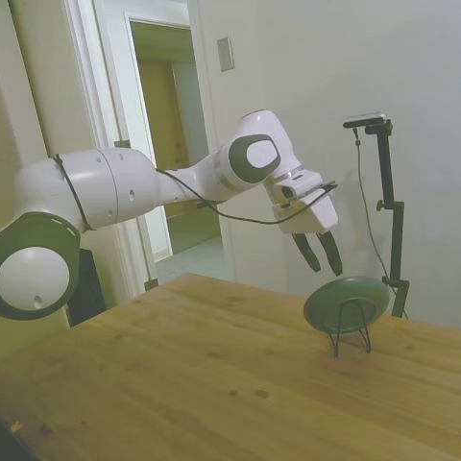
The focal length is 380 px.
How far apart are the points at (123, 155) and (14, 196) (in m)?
0.142
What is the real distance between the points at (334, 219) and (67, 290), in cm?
44.8
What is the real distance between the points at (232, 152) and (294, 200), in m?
0.148
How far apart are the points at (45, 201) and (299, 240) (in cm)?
50.8
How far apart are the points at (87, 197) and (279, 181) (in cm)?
36.0
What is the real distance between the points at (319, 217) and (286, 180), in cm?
10.0
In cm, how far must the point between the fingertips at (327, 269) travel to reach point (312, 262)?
4.4
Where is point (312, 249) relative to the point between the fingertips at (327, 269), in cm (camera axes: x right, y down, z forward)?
-2.5, -4.0, 3.5
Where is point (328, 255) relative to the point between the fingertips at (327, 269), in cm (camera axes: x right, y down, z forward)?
-1.2, -3.2, -6.0
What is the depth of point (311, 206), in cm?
66.8
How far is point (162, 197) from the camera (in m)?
0.653
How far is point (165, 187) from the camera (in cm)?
66.8
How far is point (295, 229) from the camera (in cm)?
78.2
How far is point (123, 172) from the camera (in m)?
0.504
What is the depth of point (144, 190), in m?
0.526
